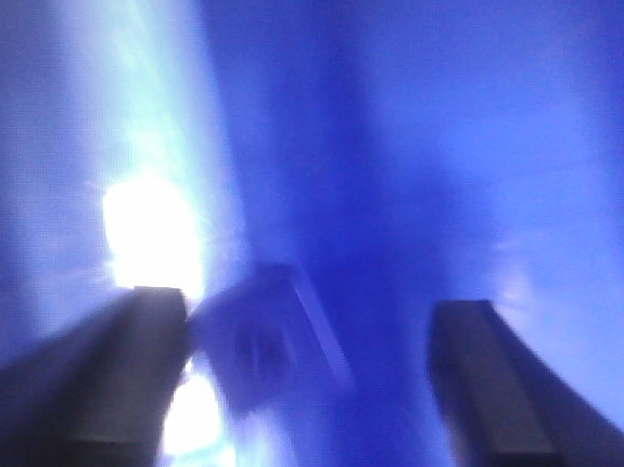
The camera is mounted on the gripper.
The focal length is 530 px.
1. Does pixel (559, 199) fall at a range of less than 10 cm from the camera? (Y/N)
N.
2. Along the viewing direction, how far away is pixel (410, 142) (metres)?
~0.268 m.
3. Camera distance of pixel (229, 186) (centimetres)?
~25.5 cm.
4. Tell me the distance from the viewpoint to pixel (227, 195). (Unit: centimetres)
~25.4 cm.
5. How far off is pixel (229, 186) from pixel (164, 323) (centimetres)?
~16.3 cm.
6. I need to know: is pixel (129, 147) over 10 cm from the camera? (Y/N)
Y.
